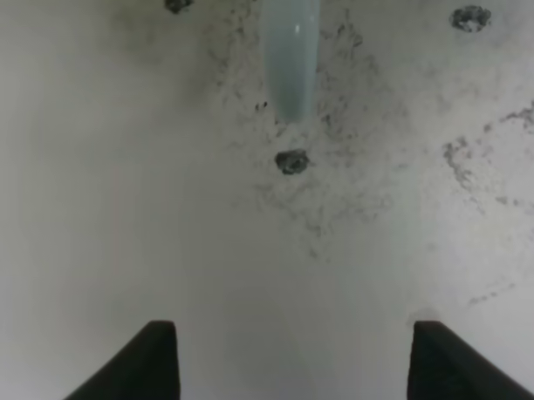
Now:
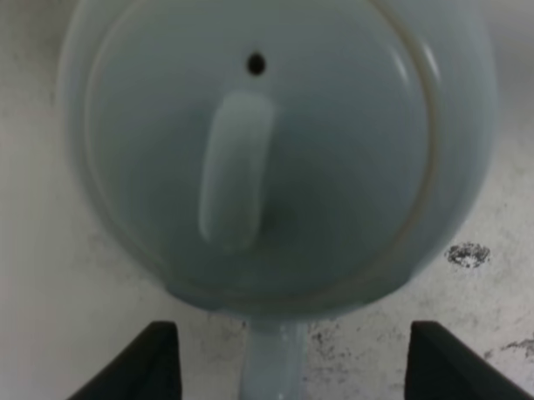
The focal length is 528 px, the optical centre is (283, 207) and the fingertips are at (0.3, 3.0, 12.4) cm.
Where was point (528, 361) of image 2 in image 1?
[526, 132]
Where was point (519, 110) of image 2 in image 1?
out of view
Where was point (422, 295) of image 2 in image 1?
[427, 65]
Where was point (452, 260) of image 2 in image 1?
[455, 25]
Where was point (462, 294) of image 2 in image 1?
[465, 61]
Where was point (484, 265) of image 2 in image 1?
[485, 29]
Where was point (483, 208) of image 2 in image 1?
out of view
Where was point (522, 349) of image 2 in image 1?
[520, 120]
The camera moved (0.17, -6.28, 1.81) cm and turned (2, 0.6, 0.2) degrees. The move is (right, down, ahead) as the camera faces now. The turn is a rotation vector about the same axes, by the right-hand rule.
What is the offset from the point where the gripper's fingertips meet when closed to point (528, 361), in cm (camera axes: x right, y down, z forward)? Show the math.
In image 1: (526, 132)
Lens distortion: small
Corrected for the turn = (526, 132) rotated by (-2, -0.6, -0.2) degrees = (518, 150)
Shift in y = 150 - 361 = -211 px
Pixels from centre = 150 - 207 = -57 px
Depth = (focal length * move down - pixels from centre * move ahead) / shift = (528 * (-6.28) - (-57) * 1.81) / (-211) = (-3315.84 - (-103.17)) / (-211) = -3212.67 / (-211) = 15.2 cm
Right of the camera = (x - centre x) * depth / focal length = (528 - 283) * 15.2 / 528 = 7.1 cm
Down from the camera = (y - centre y) * depth / focal length = (361 - 207) * 15.2 / 528 = 4.4 cm
From the fingertips = (right, down, depth) - fingertips = (7.1, 4.4, 15.2) - (0.3, 3.0, 12.4) = (6.8, 1.4, 2.8) cm
Between the fingers? no
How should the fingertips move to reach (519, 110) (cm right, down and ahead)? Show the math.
In image 1: out of view, so can't triangulate
Depth ~ 14.1 cm
Right of the camera = (x - centre x) * depth / focal length = (519 - 283) * 14.1 / 528 = 6.3 cm
Down from the camera = (y - centre y) * depth / focal length = (110 - 207) * 14.1 / 528 = -2.6 cm
From the fingertips = (right, down, depth) - fingertips = (6.3, -2.6, 14.1) - (0.3, 3.0, 12.4) = (6.0, -5.6, 1.7) cm
Between the fingers? no
